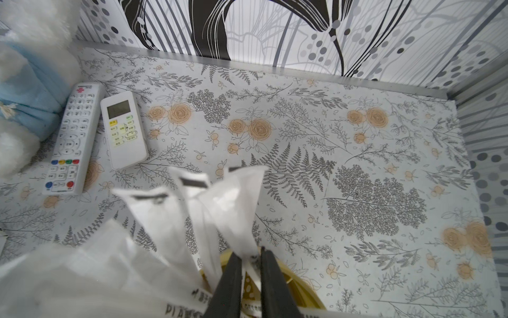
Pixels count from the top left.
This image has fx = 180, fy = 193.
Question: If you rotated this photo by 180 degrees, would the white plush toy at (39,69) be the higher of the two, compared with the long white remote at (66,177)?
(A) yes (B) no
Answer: B

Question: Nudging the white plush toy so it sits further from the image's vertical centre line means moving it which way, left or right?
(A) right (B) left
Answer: B

